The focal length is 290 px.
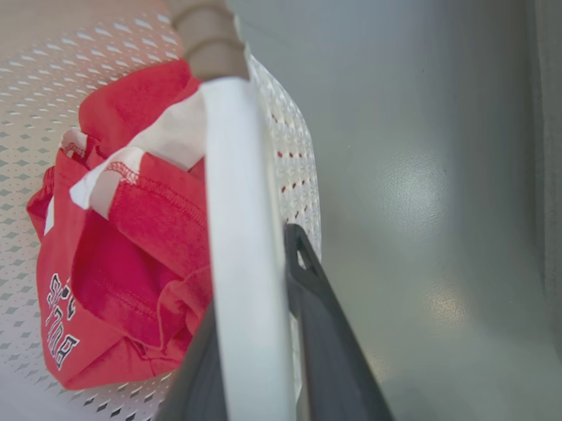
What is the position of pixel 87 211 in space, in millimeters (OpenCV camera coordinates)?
(-94, 1, 132)

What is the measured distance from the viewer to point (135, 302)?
5.49 inches

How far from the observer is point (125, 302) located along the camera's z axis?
5.45 inches

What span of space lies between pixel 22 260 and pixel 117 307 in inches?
5.25

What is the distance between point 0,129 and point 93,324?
0.15m

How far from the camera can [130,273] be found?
142 millimetres

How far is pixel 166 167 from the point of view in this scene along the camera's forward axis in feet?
0.44

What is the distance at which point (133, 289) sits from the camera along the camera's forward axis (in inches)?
5.55

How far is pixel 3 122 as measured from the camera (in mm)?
178

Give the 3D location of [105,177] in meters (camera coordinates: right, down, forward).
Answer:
(-0.083, -0.016, 0.130)

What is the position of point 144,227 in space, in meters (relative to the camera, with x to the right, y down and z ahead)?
(-0.064, 0.008, 0.130)

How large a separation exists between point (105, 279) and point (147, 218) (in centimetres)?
4.3

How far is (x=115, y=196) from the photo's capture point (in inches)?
5.18

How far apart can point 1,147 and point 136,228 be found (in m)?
0.15

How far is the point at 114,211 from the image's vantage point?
133 millimetres

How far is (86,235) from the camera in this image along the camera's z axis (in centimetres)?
13.5
